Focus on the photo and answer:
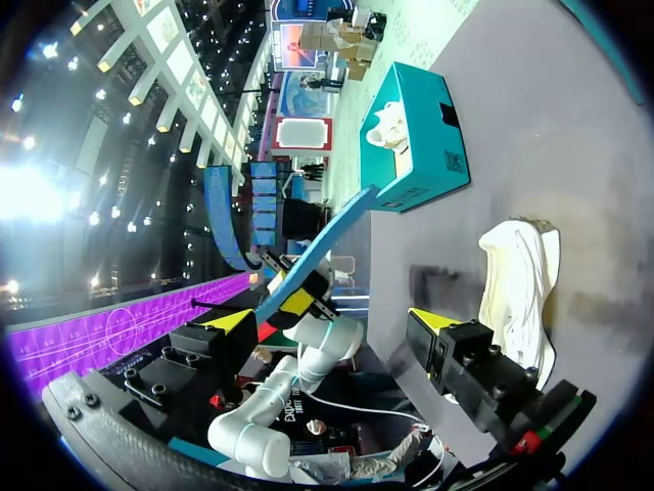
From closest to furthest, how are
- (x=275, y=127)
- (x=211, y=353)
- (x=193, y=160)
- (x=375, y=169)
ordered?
(x=211, y=353) < (x=375, y=169) < (x=193, y=160) < (x=275, y=127)

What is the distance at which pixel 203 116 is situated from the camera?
19.904 ft

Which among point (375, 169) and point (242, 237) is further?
point (242, 237)

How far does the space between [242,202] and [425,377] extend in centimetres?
838.0

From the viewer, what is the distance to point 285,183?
25.614 ft

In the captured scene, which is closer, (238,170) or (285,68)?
(285,68)

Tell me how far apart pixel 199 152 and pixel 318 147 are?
4564mm

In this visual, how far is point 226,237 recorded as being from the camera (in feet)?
25.350

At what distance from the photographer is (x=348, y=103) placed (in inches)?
203.05

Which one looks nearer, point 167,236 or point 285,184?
point 167,236

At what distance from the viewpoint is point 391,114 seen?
19.91 inches

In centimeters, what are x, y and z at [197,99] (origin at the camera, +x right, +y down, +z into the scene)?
(-466.4, -472.3, 536.9)

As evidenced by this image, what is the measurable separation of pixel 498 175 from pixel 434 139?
140 millimetres

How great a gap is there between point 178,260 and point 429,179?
26.787 feet

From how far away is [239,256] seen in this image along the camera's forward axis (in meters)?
8.016

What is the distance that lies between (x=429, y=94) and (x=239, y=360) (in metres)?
0.532

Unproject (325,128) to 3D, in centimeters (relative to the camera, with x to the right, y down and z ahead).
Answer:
(-23.2, -400.9, 743.2)

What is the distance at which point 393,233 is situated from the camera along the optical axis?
768 millimetres

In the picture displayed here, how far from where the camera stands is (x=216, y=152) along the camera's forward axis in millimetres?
7319

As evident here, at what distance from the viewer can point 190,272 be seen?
22.507ft

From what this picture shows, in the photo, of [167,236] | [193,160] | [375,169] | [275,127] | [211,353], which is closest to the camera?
[211,353]

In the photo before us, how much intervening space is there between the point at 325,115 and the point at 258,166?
3237 millimetres

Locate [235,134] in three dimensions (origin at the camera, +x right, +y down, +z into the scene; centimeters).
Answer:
(-390.4, -409.7, 751.1)
